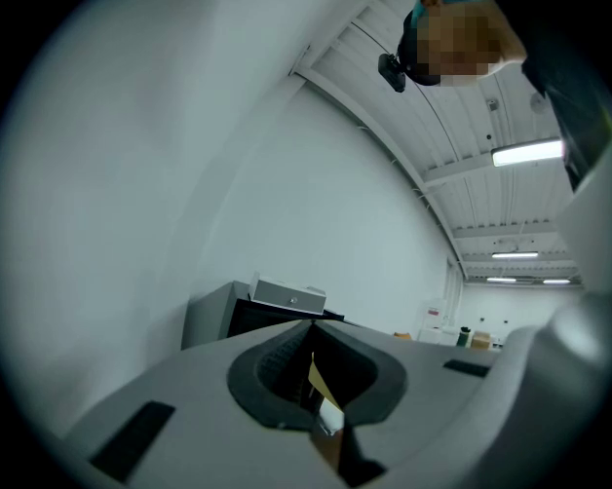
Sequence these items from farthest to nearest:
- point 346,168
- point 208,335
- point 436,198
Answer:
point 436,198 > point 346,168 > point 208,335

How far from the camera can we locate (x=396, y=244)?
1.400 metres

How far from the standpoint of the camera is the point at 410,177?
1647 millimetres

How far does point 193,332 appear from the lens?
0.557 metres

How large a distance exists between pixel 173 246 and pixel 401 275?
1879mm

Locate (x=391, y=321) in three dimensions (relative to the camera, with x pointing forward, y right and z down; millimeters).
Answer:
(1326, 906, 829)

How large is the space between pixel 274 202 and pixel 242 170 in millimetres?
248

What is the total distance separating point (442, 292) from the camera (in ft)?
7.734

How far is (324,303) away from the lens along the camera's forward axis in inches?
19.08

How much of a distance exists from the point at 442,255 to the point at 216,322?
367.3 cm

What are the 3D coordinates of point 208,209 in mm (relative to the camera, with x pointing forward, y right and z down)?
(600, -452, -160)

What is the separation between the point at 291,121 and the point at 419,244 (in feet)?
6.798

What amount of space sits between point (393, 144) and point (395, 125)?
232 millimetres

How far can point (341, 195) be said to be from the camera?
3.467 feet

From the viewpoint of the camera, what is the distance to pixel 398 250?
141.5 cm

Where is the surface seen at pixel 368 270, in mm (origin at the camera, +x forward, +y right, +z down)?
(1159, 524, 216)

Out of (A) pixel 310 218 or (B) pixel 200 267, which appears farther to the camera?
(A) pixel 310 218

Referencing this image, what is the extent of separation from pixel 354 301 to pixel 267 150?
3.985ft

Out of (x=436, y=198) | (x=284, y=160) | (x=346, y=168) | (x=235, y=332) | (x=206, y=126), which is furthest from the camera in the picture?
(x=436, y=198)

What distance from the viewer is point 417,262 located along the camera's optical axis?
167.1 cm

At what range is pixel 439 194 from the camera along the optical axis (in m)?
1.755

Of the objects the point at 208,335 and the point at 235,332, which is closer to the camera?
the point at 235,332

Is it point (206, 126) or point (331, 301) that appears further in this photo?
point (331, 301)
